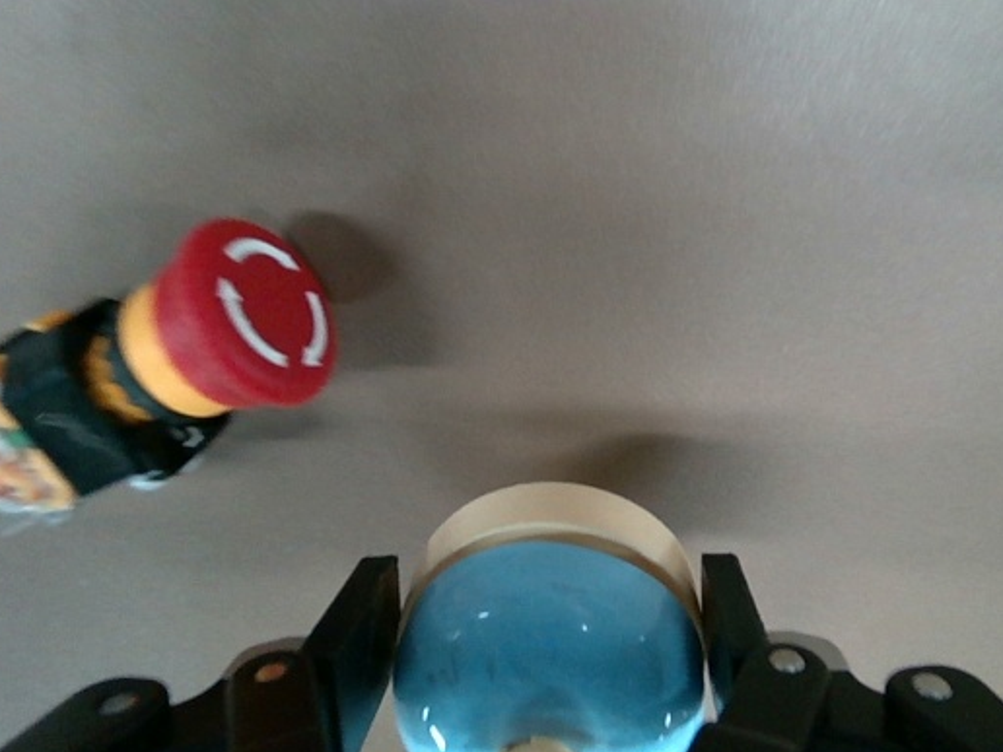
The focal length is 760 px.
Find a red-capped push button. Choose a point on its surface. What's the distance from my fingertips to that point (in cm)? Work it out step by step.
Where the fingertips would meet: at (547, 585), depth ~ 16.4 cm
Red-capped push button: at (245, 323), depth ~ 13.6 cm
Ahead = object depth - fingertip depth = 13.6 - 16.4 = -2.8 cm
Right of the fingertips ~ -5.3 cm
Down from the fingertips ~ -5.8 cm
Distance = sqrt(ahead**2 + right**2 + down**2) = sqrt((-2.8)**2 + (-5.3)**2 + (-5.8)**2) = 8.3 cm
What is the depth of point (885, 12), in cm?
14.0
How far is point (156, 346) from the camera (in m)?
0.13
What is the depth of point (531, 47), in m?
0.14
